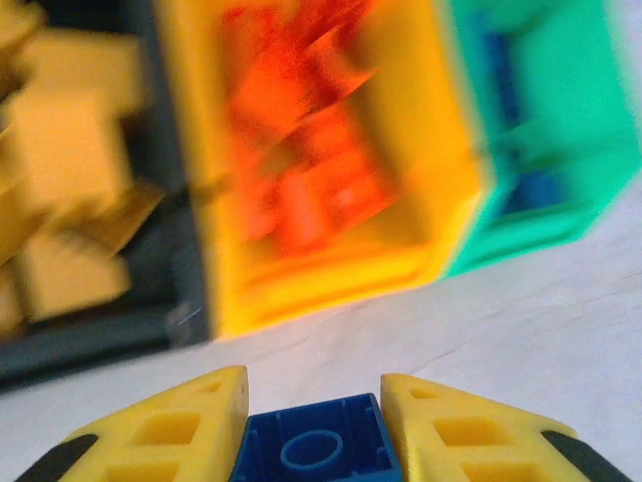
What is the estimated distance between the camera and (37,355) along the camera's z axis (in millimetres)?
146

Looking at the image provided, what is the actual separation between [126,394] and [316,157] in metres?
0.149

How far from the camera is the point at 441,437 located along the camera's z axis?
0.069 meters

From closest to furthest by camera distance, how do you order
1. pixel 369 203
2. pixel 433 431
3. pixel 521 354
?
pixel 433 431, pixel 369 203, pixel 521 354

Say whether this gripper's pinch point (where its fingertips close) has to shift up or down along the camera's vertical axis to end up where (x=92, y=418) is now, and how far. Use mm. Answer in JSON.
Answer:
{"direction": "down", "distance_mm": 46}

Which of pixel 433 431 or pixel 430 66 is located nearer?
pixel 433 431

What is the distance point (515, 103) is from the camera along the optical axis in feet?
0.829

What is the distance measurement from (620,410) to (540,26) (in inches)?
11.19

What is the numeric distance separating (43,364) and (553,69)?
11.83 inches

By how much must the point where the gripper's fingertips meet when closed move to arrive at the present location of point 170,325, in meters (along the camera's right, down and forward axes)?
(-0.060, -0.001, 0.068)

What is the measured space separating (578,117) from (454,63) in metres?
0.107

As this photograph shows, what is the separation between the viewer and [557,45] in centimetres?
23.1

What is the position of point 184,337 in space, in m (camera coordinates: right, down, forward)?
(-0.055, 0.040, 0.164)

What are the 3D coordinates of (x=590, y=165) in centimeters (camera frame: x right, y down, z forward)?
(16.1, -4.5, 22.8)

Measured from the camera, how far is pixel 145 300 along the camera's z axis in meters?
0.171

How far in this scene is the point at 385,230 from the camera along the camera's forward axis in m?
0.210

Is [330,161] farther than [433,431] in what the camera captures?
Yes

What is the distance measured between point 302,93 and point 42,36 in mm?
111

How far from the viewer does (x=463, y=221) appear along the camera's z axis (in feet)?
0.604

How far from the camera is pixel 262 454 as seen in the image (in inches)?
2.88

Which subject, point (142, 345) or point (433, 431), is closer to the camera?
point (433, 431)

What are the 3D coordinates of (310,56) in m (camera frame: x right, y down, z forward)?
(-0.002, -0.095, 0.202)

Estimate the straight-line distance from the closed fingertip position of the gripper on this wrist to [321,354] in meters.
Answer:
0.133

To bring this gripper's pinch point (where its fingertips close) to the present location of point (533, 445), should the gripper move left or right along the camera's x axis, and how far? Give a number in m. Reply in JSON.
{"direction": "right", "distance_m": 0.032}

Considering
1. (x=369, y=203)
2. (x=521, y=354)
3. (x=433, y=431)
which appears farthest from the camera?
(x=521, y=354)

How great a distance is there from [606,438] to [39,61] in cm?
41.6

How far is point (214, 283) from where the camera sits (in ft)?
0.529
